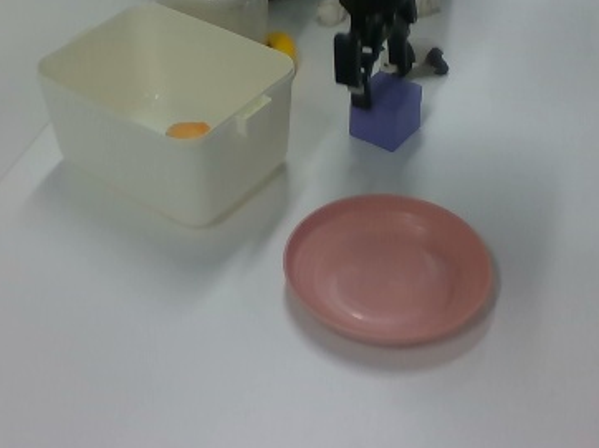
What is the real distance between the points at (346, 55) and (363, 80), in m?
0.04
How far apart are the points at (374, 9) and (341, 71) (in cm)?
7.6
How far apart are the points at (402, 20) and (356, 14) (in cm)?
8.3
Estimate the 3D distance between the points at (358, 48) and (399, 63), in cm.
13.7
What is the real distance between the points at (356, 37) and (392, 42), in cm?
13.0
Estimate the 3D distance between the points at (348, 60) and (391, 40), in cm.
12.3
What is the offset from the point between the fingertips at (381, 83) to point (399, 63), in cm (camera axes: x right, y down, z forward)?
2.5, -2.4, 2.4
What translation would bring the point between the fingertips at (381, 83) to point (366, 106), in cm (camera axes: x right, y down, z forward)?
-2.2, 2.7, -3.6
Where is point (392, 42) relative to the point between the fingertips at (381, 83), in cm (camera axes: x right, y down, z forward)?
1.5, -4.8, 1.2
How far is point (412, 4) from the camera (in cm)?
114.1
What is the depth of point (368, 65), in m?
1.08
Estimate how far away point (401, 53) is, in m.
1.16
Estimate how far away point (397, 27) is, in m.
1.12
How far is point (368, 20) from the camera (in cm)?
106.1
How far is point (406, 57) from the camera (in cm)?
116.2
